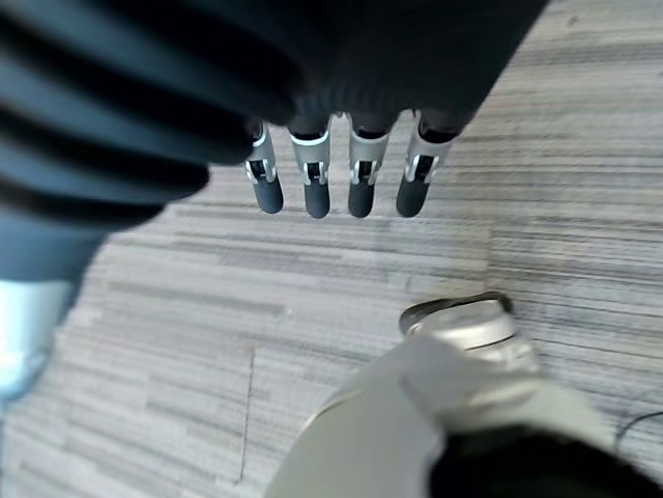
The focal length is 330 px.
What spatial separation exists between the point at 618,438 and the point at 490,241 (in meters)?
0.336

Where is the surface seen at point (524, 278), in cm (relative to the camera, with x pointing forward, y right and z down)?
(51.1, 32.4, 2.1)

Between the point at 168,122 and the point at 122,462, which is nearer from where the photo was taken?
the point at 168,122

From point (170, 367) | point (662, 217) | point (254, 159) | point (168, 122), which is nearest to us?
point (168, 122)

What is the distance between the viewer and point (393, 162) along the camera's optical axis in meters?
0.579

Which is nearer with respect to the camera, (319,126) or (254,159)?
(319,126)

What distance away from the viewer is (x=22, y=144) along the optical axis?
7.1cm

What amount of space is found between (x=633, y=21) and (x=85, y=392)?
4.219 ft

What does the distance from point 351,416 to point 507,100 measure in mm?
556

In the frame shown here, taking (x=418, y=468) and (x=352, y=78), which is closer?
(x=352, y=78)

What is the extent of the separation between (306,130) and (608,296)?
0.548 metres

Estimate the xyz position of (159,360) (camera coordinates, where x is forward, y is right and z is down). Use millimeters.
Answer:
(746, -356, 216)

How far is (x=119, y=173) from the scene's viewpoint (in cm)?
7.7

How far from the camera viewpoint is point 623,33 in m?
0.467

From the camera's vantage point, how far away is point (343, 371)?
61.0 centimetres

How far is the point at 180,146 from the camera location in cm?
7.9

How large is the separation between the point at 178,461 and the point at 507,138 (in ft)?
2.965

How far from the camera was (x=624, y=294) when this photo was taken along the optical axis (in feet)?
1.538

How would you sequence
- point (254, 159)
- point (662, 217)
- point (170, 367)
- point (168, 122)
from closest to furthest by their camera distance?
point (168, 122) → point (254, 159) → point (662, 217) → point (170, 367)

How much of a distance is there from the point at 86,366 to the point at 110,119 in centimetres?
96.2

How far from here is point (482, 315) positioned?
0.467 m

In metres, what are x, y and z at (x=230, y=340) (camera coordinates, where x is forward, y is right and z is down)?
(0.689, -0.180, 0.159)

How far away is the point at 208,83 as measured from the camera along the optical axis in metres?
0.058
